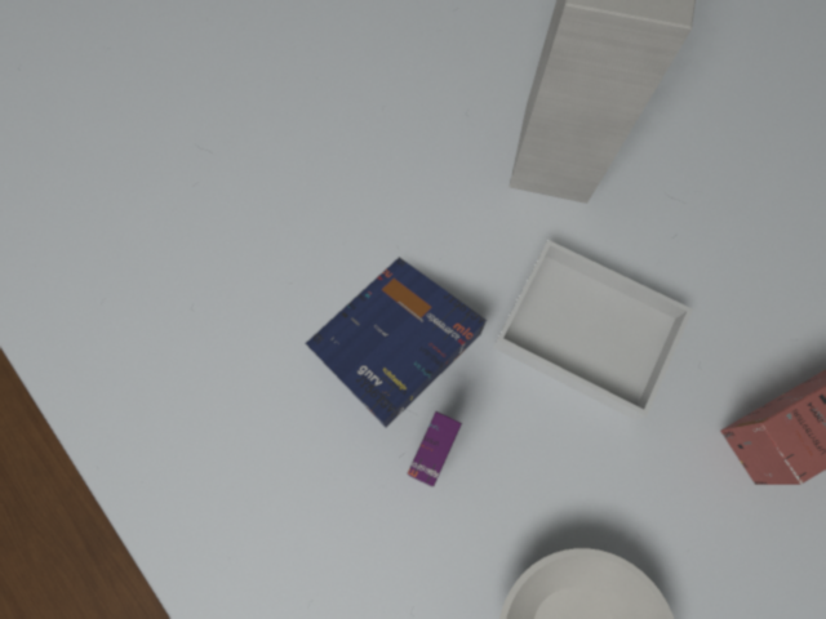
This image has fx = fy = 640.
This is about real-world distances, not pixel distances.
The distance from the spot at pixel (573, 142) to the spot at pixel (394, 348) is 16 cm.
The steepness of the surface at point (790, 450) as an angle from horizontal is 1°.
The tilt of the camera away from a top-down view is 16°.
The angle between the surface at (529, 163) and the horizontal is 90°.
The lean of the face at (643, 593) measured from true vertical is 32°.
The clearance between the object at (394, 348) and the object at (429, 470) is 2 cm.
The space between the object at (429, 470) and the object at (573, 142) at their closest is 17 cm.
